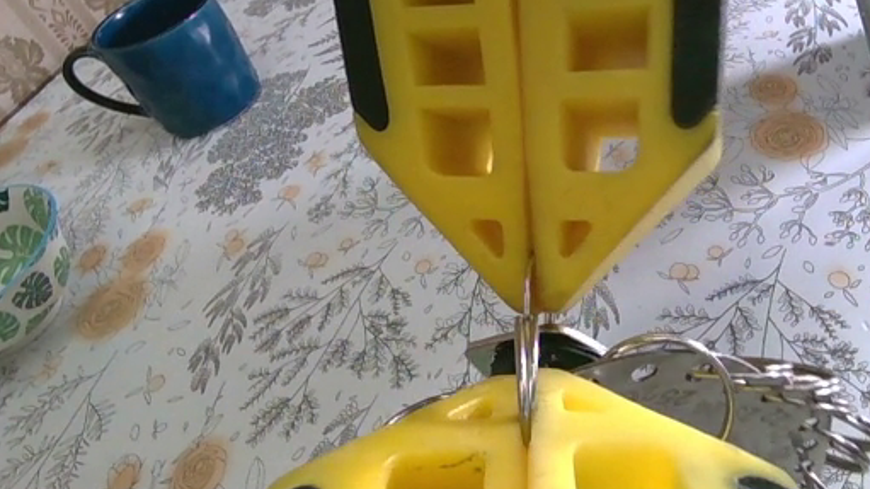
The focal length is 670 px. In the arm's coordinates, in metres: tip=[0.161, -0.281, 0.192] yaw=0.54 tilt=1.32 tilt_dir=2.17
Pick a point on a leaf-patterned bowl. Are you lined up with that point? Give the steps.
Leaf-patterned bowl: at (9, 215)
Going straight down, the gripper lands at: (529, 407)
Offset right in the image: about -0.358 m
Offset up in the image: about 0.240 m
Image right, in the arm's axes = (cos(yaw), sin(yaw)) = (cos(0.54), sin(0.54)) = (0.858, 0.514)
Image up, in the arm's axes = (-sin(yaw), cos(yaw)) = (-0.514, 0.858)
Move = offset right * image right + offset up * image up = -0.358 * (0.858, 0.514) + 0.240 * (-0.514, 0.858) = (-0.431, 0.022) m
New position = tip + move = (0.161, -0.281) + (-0.431, 0.022) = (-0.270, -0.259) m
Length of the move = sqrt((-0.431)^2 + 0.022^2) = 0.432 m
Lined up (within 0.02 m)? 0.432 >= 0.02, so no
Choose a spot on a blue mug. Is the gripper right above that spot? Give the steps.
Blue mug: at (172, 45)
Going straight down, the gripper lands at: (529, 407)
Offset right in the image: about -0.262 m
Offset up in the image: about 0.343 m
Image right, in the arm's axes = (cos(yaw), sin(yaw)) = (cos(0.54), sin(0.54)) = (0.858, 0.514)
Image up, in the arm's axes = (-sin(yaw), cos(yaw)) = (-0.514, 0.858)
Move = offset right * image right + offset up * image up = -0.262 * (0.858, 0.514) + 0.343 * (-0.514, 0.858) = (-0.401, 0.160) m
New position = tip + move = (0.161, -0.281) + (-0.401, 0.160) = (-0.240, -0.121) m
Length of the move = sqrt((-0.401)^2 + 0.160^2) = 0.432 m
Lined up (within 0.02 m)? 0.432 >= 0.02, so no
